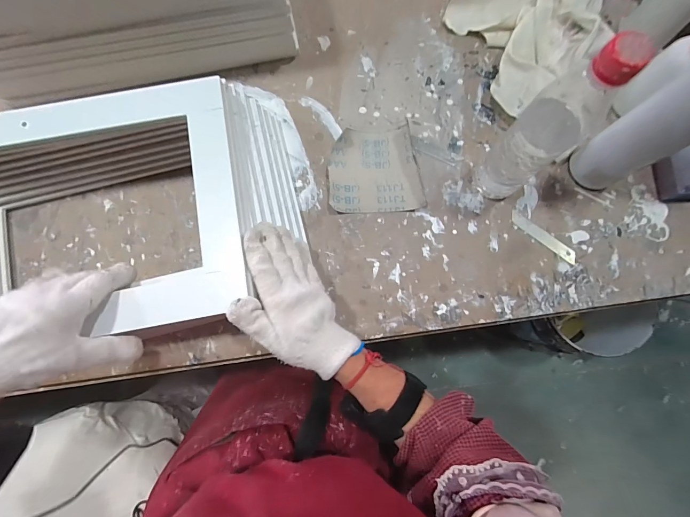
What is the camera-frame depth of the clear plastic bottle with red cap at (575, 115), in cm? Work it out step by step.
Edge pixels: (477, 188), (649, 40)
Actual span across the view ≈ 23.9 cm
Span in the image = sqrt((649 - 477)^2 + (188 - 40)^2) = 227 px
Focal length ≈ 320 px
Distance = focal length * actual span / span in the image = 320 * 23.9 / 227 = 33.7 cm
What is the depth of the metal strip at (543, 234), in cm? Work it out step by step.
Edge pixels: (511, 215), (575, 260)
Actual span across the view ≈ 10.5 cm
Span in the image = sqrt((575 - 511)^2 + (260 - 215)^2) = 78 px
Distance = focal length * actual span / span in the image = 320 * 10.5 / 78 = 43.1 cm
